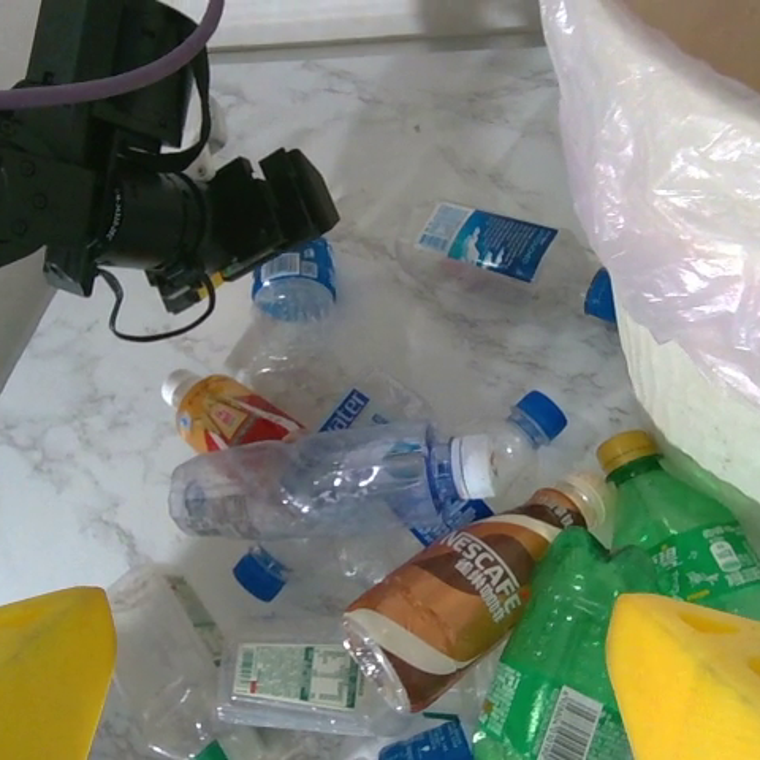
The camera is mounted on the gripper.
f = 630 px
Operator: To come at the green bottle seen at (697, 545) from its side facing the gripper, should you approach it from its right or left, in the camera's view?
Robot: Left
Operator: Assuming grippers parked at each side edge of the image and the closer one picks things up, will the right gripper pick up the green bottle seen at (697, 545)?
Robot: Yes
